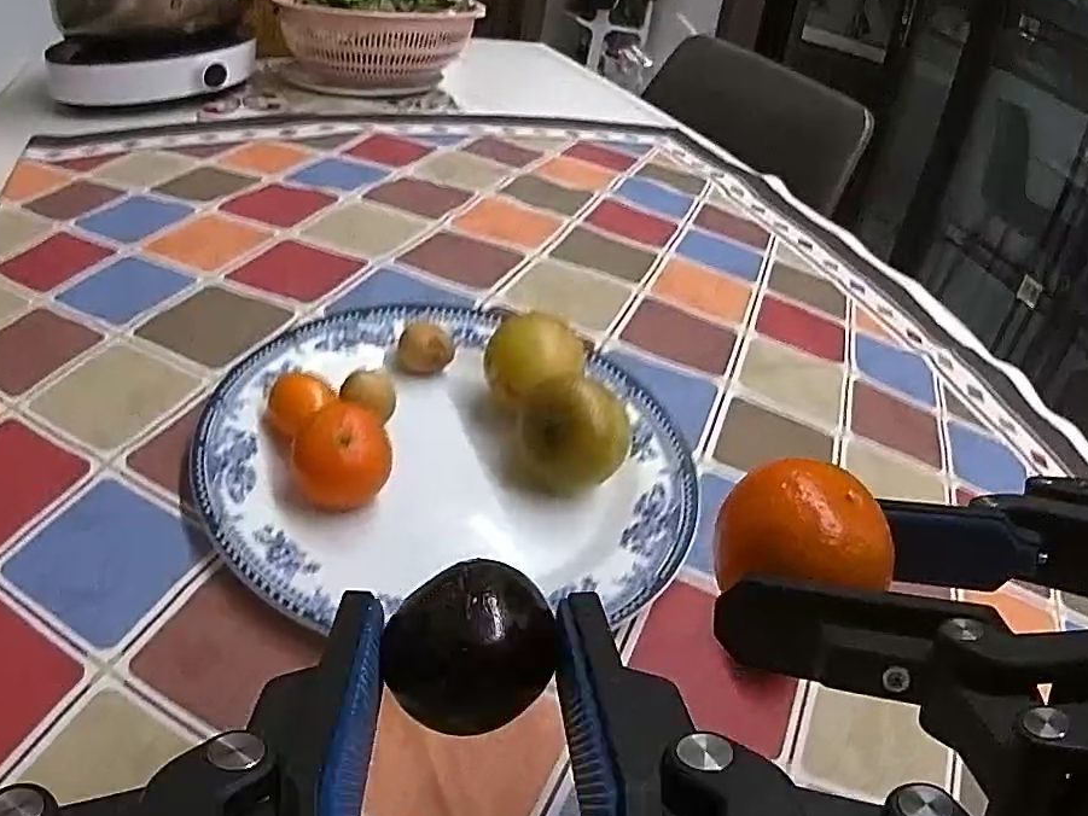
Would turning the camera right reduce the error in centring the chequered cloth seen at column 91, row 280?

No.

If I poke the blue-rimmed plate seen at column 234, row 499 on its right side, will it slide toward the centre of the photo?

No.

